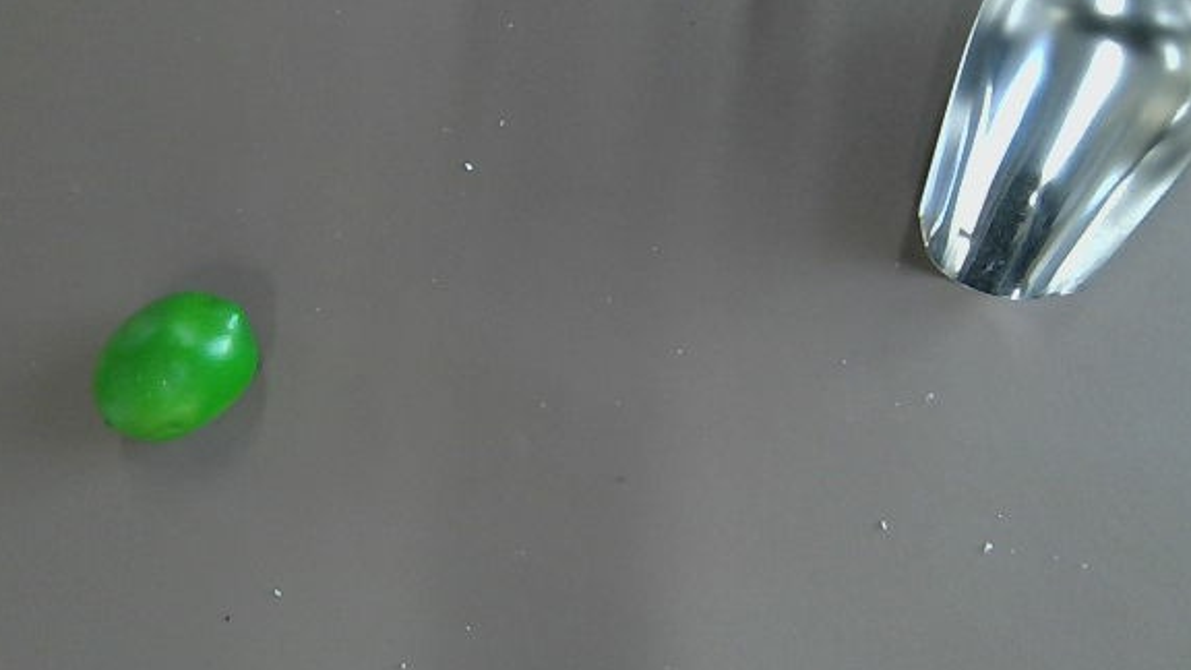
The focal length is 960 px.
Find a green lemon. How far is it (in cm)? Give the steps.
Pixel: (178, 360)
Edge pixels: (98, 403), (249, 327)
Apparent size = sqrt((249 - 98)^2 + (403 - 327)^2) = 169 px
True size ≈ 6.6 cm
Depth = focal length * true size / apparent size = 960 * 6.6 / 169 = 37.5 cm
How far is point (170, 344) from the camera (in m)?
0.376
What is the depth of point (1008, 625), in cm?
37.5
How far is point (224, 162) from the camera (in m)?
0.421
